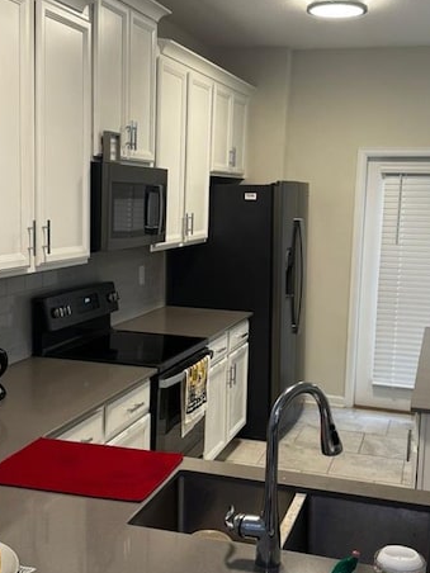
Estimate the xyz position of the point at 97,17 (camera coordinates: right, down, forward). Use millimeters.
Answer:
(-483, -1103, 3039)

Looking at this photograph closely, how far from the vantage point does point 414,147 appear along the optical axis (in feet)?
17.3

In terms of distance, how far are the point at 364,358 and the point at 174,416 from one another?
2.63 m

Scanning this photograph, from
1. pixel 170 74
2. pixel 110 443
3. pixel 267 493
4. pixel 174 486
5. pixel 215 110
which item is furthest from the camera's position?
pixel 215 110

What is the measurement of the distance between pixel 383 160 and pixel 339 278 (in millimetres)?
933

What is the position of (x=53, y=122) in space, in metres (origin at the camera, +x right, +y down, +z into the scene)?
(-0.60, -0.61, 2.76)

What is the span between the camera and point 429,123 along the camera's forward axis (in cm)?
525

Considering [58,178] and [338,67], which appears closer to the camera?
[58,178]

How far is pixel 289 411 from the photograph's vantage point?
17.6 feet

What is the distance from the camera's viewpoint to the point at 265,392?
15.8 feet

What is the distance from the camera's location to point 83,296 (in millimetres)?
3569

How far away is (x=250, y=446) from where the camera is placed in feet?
15.9

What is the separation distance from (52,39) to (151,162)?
1.10 m

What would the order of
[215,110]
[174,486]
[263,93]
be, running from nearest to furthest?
[174,486], [215,110], [263,93]

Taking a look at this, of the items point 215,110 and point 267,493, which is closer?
point 267,493

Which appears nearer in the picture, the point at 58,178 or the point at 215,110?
the point at 58,178

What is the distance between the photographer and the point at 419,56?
17.1ft

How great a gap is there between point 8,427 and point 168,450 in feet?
3.93

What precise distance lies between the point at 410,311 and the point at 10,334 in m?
3.36

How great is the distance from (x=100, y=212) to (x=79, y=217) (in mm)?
137

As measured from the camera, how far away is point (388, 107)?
5.32 metres

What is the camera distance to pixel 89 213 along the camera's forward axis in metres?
3.09

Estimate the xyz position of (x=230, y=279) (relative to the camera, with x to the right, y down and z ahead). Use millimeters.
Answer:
(100, -44, 4802)
